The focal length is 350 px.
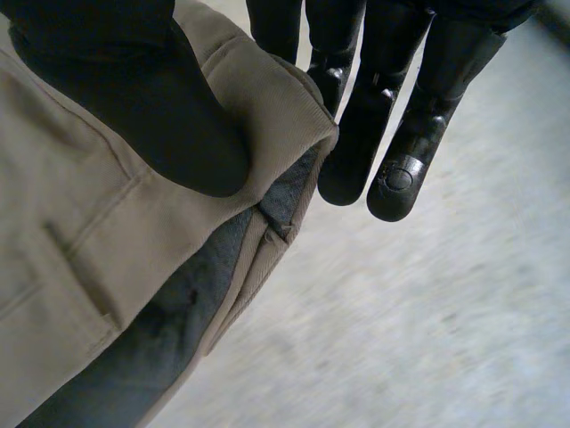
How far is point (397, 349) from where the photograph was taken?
0.580 metres

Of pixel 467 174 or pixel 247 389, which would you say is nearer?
pixel 247 389

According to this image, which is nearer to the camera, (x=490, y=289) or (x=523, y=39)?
(x=490, y=289)

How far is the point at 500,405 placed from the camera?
0.573 meters

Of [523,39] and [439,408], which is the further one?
[523,39]

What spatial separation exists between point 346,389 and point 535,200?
52.0 cm

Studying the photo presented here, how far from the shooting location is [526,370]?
59.2cm

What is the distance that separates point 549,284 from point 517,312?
8.8cm

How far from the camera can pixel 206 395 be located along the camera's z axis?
1.683ft

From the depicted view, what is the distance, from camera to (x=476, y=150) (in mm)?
705

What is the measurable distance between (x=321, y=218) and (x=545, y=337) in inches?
17.49

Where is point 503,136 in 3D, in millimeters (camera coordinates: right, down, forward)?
(461, -154, 723)

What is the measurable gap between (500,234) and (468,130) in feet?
0.717

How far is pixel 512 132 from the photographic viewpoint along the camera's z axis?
0.729 metres

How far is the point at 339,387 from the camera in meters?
0.553

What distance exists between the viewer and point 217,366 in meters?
0.531

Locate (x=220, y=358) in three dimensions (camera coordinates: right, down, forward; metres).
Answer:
(-0.094, 0.225, 0.536)

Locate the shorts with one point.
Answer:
(98, 267)
